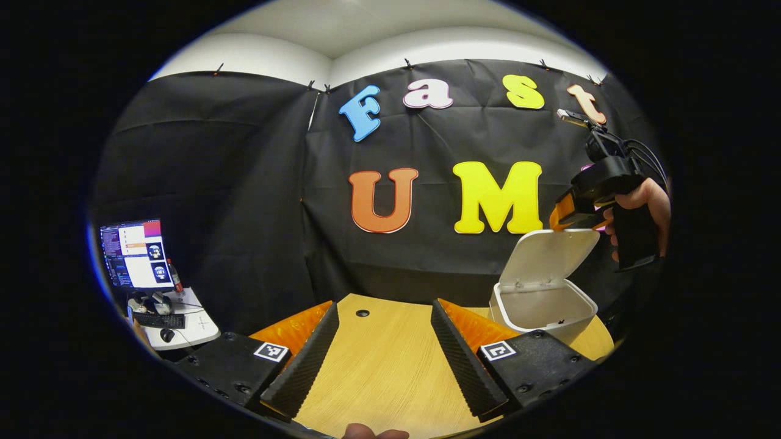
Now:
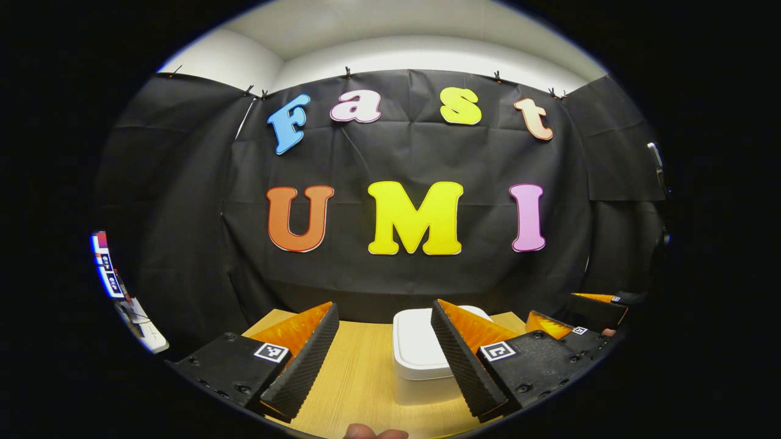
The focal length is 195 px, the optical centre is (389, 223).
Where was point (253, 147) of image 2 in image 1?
[328, 136]
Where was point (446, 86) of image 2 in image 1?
[505, 73]
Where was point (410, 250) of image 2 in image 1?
[495, 228]
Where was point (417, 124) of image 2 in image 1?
[488, 109]
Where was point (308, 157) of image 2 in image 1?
[388, 143]
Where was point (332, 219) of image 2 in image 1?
[417, 199]
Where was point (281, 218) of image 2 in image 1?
[365, 201]
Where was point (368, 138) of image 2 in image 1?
[445, 122]
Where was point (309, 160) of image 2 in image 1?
[389, 145]
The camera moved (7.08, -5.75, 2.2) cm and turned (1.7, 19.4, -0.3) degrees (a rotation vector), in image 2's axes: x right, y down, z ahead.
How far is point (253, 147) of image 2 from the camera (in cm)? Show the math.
In image 1: (328, 136)
Lens distortion: too large to triangulate
Depth: about 65.4 cm
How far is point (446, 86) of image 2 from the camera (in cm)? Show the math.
In image 1: (505, 73)
Lens distortion: too large to triangulate
Depth: about 64.2 cm
